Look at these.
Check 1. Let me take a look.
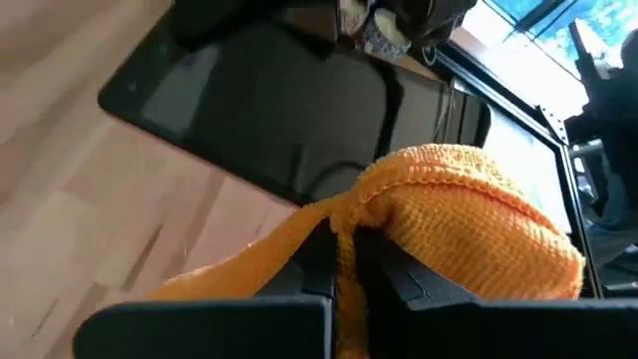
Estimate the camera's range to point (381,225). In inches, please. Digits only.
4
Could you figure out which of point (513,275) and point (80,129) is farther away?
point (80,129)
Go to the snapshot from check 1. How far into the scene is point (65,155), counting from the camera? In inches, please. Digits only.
8
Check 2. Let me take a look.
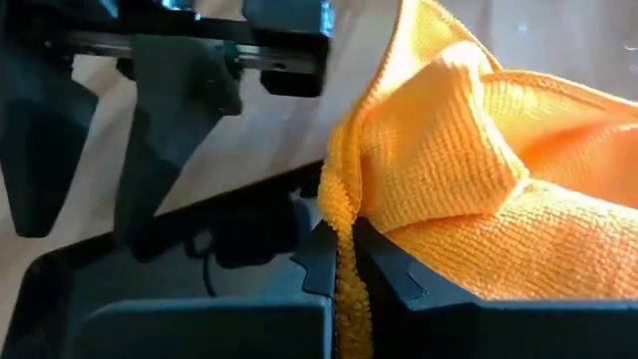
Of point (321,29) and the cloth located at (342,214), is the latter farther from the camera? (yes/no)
No.
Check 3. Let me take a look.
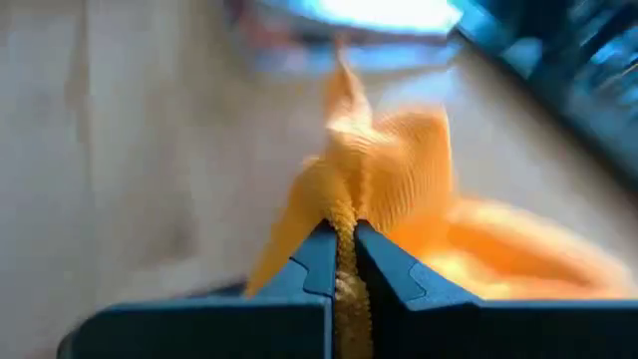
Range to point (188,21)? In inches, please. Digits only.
11
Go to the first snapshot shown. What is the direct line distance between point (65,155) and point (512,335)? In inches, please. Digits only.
10
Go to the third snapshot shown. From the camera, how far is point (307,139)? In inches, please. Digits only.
9
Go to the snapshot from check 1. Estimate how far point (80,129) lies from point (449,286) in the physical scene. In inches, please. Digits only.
10
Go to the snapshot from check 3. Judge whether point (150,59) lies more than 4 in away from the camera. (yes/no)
Yes.
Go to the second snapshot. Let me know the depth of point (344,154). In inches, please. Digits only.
4
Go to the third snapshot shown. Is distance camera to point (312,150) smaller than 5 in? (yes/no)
No.
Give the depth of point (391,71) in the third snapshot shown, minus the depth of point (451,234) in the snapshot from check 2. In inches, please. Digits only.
8
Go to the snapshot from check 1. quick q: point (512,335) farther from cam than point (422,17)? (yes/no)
No.
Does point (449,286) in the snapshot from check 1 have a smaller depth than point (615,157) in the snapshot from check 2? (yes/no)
Yes.
